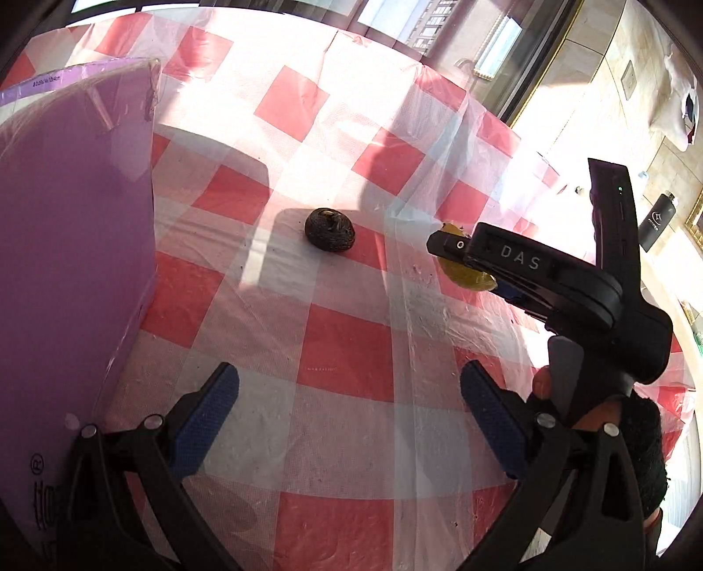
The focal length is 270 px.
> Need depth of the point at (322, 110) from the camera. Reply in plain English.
The distance between the lens and the point at (322, 110) is 20.3 cm.
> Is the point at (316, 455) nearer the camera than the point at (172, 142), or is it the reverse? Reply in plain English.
Comparing how far the point at (316, 455) and the point at (172, 142) are from the camera, the nearer is the point at (316, 455).
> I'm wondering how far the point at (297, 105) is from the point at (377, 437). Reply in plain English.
In the real scene, the point at (377, 437) and the point at (297, 105) are separated by 25.7 cm, point to point.
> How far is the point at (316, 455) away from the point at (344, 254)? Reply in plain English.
The distance of the point at (316, 455) from the point at (344, 254) is about 15.0 cm.
